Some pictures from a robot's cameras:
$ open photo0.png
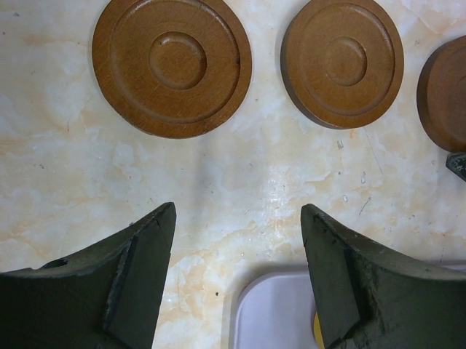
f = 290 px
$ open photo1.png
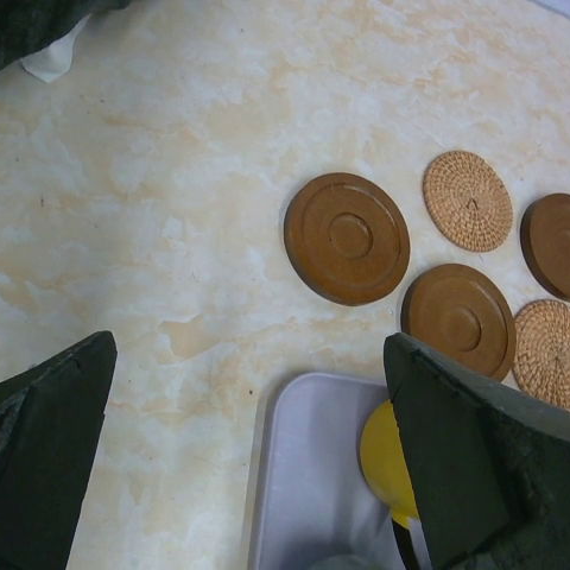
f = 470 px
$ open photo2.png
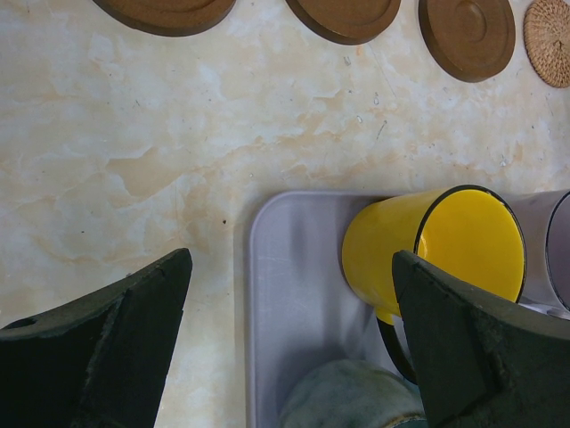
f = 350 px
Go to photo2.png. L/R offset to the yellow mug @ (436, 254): right: 11.3 cm
